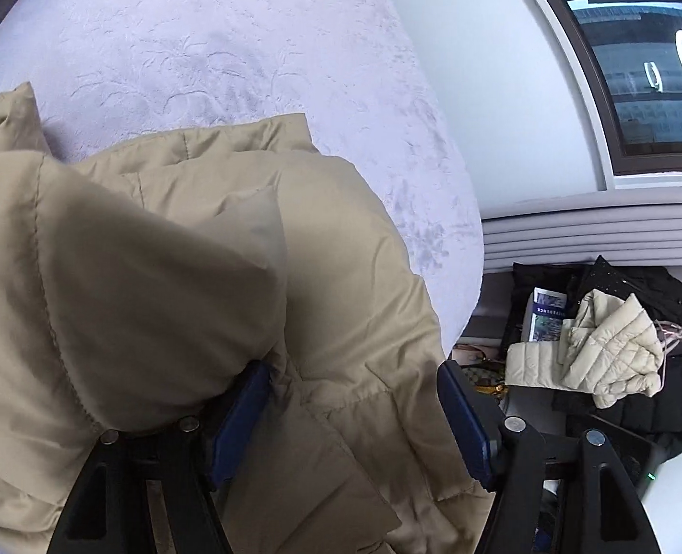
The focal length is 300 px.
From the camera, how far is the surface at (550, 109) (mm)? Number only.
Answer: 640
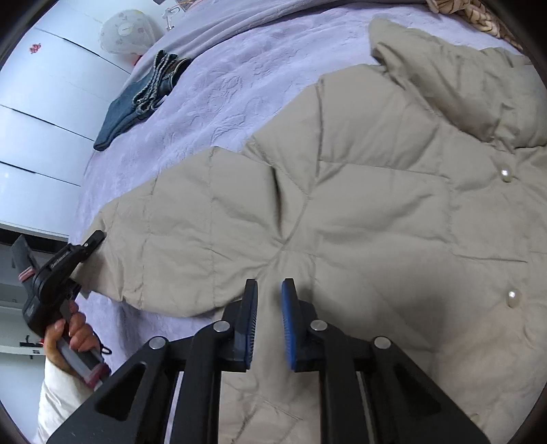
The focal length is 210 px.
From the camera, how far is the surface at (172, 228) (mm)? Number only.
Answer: 210
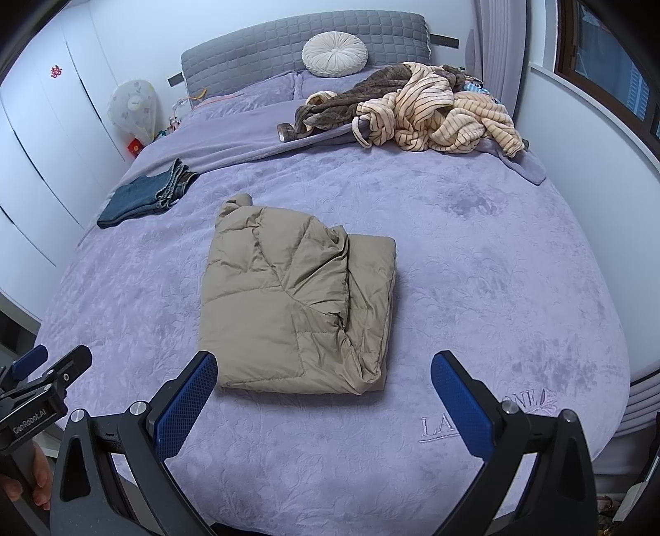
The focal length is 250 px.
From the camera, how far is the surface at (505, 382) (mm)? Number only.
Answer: 295
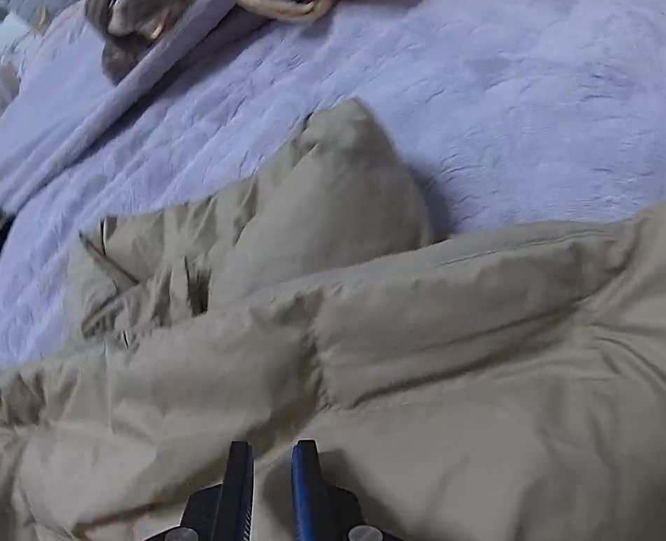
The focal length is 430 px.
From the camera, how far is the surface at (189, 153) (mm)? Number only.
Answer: 349
